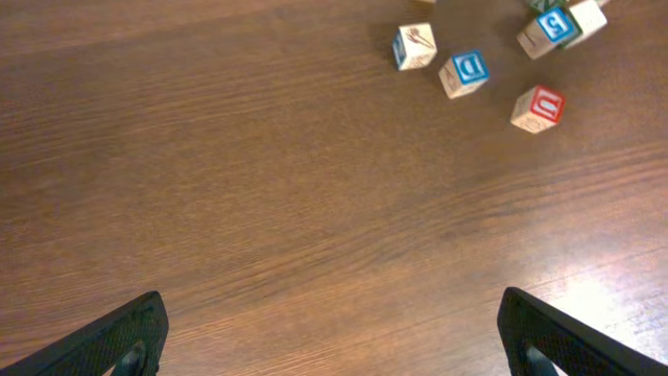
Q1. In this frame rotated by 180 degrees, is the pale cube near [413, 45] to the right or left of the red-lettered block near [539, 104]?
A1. right

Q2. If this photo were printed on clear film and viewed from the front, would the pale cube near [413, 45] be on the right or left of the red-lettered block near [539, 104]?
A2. left

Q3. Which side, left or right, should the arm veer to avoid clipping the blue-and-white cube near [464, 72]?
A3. left

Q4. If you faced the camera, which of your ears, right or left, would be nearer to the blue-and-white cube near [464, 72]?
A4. left

